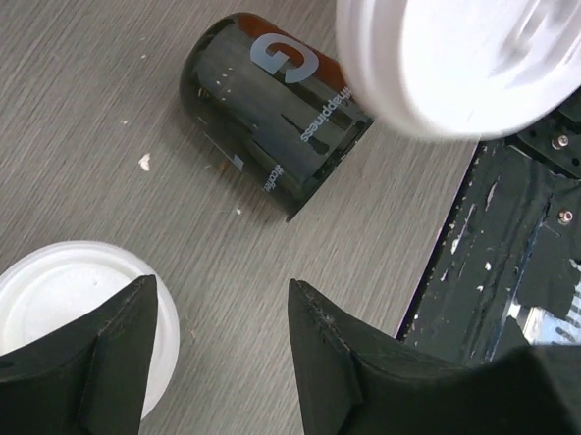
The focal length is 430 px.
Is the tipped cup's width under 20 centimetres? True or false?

true

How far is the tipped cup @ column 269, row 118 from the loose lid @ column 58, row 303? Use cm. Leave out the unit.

13.1

